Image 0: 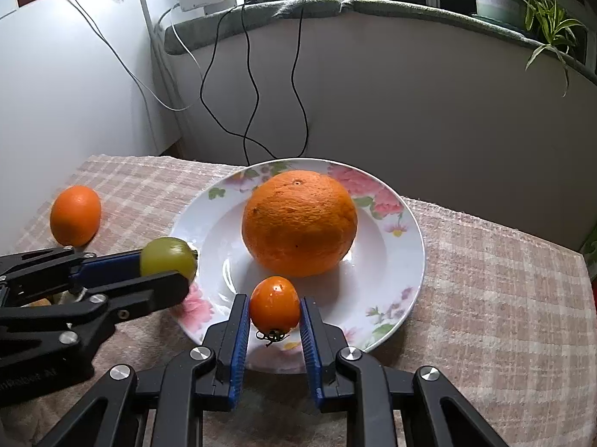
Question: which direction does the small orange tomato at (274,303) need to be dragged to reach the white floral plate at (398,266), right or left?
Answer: right

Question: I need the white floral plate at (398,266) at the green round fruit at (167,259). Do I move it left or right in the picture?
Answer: left

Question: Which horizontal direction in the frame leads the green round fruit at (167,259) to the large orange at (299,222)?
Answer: right

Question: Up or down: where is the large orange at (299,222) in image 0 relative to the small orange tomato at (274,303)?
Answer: up

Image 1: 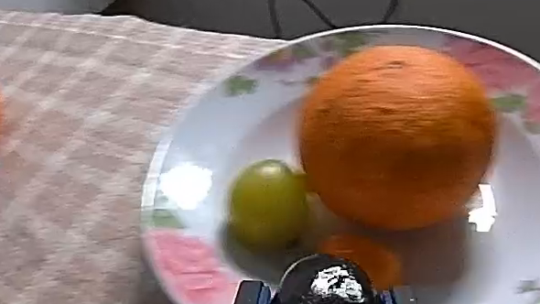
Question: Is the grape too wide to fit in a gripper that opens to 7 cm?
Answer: No

